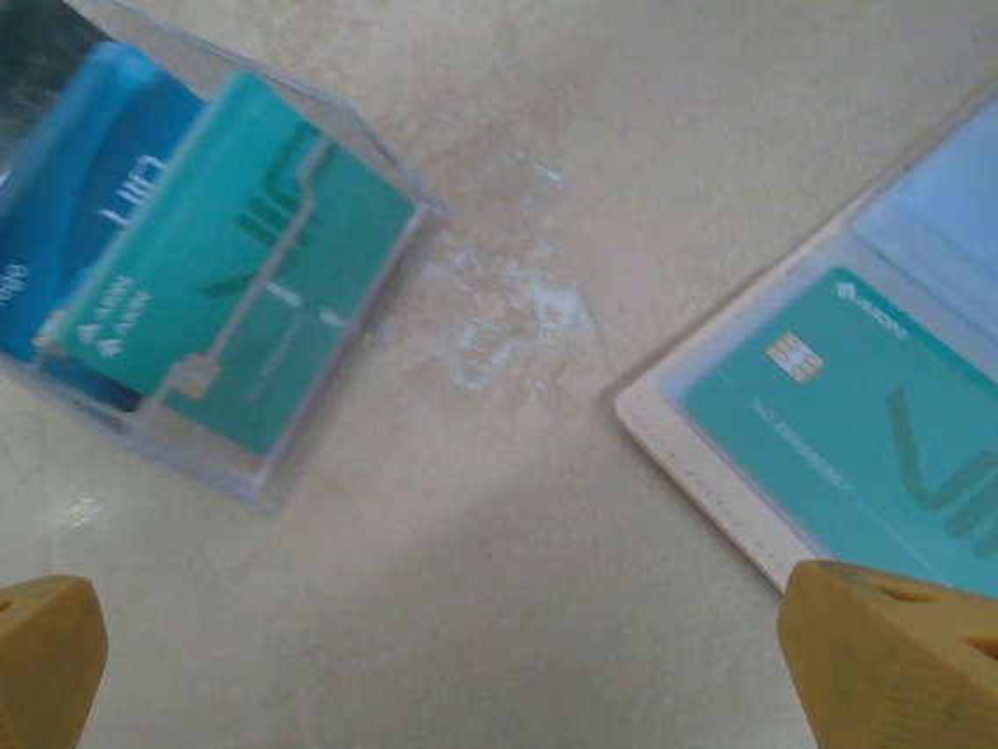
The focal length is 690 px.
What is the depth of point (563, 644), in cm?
16.3
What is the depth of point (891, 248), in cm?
17.0
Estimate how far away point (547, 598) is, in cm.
16.7
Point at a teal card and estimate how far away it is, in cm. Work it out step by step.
Location: (858, 424)
Edge pixels: (805, 537), (953, 352)
Size in the image = sqrt((953 - 805)^2 + (537 - 352)^2) = 237 px
Physical size ≈ 5.6 cm
Distance from the camera = focal length * physical size / size in the image = 690 * 5.6 / 237 = 16.3 cm
